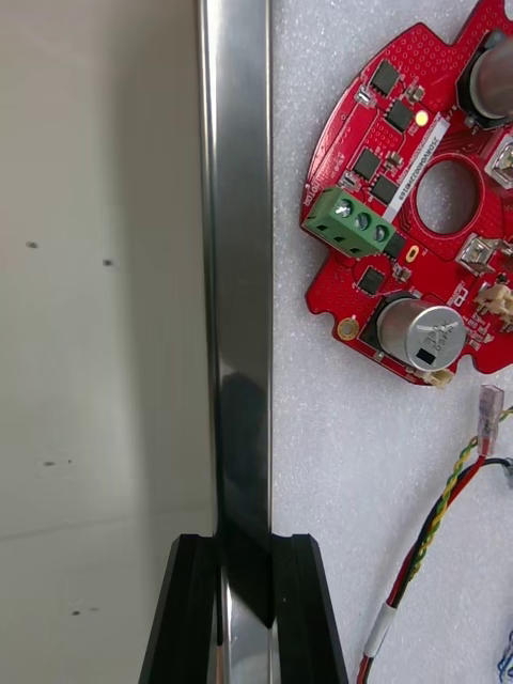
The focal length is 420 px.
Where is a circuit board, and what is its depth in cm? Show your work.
Position in the image: (408, 108)
Edge pixels: (407, 31), (407, 378)
Span in pixels = 378 − 31 = 347 px
True span ≈ 10.5 cm
Distance = focal length × true span ÷ span in pixels = 420 × 10.5 ÷ 347 = 12.7 cm
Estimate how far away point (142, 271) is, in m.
0.120
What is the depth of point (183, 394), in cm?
13.3
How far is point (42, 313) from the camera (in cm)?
11.6
